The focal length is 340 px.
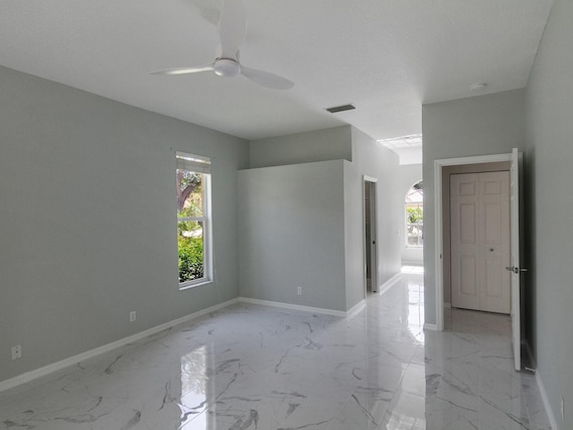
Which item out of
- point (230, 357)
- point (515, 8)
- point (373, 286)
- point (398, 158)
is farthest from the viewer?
point (398, 158)

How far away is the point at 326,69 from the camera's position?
305 centimetres

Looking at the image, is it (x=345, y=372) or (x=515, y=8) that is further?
(x=345, y=372)

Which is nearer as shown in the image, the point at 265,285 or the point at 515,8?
the point at 515,8

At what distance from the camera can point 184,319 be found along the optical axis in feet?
15.2

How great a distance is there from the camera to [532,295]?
3.26 meters

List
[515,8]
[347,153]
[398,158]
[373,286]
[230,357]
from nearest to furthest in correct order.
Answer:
[515,8] → [230,357] → [347,153] → [373,286] → [398,158]

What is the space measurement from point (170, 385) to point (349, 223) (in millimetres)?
3090

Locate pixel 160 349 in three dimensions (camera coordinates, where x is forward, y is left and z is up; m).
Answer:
(3.68, 1.37, -1.47)

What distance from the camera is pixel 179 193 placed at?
4.75m

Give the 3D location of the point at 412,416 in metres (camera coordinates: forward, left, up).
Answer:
(2.38, -0.90, -1.43)

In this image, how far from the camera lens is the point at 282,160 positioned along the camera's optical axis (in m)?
5.56

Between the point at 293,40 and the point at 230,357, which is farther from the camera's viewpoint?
the point at 230,357

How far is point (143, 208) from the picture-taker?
4.10 metres

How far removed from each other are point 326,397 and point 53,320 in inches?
104

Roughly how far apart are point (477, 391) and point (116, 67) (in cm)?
410

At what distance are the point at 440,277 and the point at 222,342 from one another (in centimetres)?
269

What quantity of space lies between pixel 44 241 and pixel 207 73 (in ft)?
7.22

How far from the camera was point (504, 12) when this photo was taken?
2205 mm

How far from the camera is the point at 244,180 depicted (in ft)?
18.3

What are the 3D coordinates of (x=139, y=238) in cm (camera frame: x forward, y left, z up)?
(405, 177, -28)

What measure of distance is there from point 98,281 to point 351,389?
2.79 m

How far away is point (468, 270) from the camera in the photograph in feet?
16.0
